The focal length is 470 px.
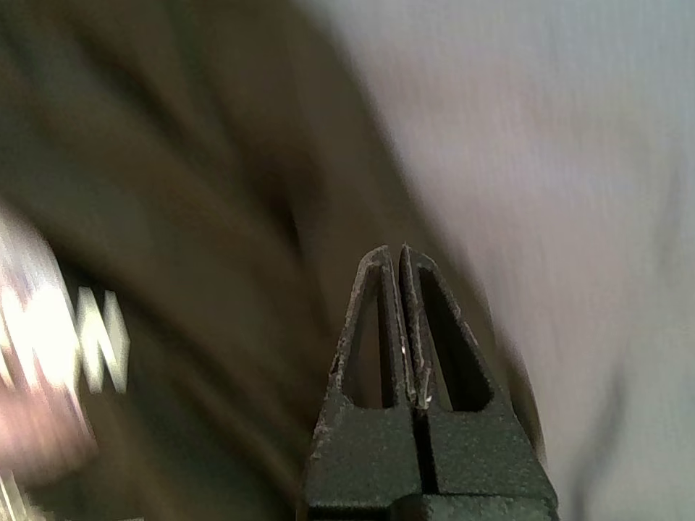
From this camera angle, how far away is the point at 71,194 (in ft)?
0.51

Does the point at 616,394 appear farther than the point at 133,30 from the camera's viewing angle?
Yes

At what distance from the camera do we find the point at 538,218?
0.17m

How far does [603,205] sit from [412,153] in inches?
2.84

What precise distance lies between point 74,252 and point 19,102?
0.169 ft

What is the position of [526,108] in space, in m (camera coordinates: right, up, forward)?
(0.062, 0.052, 0.158)

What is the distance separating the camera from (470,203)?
0.17m

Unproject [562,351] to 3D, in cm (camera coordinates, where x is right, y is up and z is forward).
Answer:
(8.6, -3.6, 18.3)

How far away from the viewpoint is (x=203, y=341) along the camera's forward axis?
0.17 metres

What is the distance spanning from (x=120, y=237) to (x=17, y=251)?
0.04m

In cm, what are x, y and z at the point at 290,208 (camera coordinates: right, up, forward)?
(-2.0, 1.8, 16.2)

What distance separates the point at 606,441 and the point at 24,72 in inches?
10.14

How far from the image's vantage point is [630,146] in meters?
0.16

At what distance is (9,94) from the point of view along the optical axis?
0.502ft

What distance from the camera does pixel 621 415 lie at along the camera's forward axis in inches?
7.41

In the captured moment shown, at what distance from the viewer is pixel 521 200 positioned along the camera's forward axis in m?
0.17

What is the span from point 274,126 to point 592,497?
20.4 cm

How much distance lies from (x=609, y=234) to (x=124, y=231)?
17.2 cm

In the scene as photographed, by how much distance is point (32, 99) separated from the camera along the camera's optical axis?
15.3 centimetres
